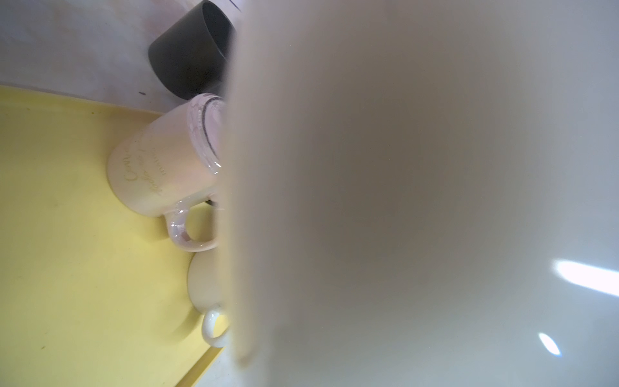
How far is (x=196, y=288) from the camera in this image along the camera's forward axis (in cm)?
24.0

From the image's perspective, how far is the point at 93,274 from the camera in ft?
0.578

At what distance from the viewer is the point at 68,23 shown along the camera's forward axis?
0.208 meters

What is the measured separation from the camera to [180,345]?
221 millimetres

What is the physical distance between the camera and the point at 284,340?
0.228 feet

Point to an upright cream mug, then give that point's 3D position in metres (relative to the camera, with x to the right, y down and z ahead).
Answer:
(204, 284), at (-0.119, 0.102, 0.236)

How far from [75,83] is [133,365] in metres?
0.242

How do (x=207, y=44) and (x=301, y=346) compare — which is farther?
(x=207, y=44)

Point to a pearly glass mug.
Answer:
(160, 174)

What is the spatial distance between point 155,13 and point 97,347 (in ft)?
1.248

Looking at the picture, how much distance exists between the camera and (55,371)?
147 mm

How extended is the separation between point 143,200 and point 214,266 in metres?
0.093

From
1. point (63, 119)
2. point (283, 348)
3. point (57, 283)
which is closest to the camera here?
point (283, 348)

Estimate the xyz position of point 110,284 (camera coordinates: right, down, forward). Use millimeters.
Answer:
(-173, 80, 185)

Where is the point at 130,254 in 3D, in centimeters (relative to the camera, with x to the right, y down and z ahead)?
(-17.2, 6.2, 20.4)

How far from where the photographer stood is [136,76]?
0.256 metres

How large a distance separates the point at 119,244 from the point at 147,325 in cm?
7.5

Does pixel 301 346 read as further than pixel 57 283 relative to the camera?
No

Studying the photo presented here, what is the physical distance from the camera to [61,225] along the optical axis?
167 mm
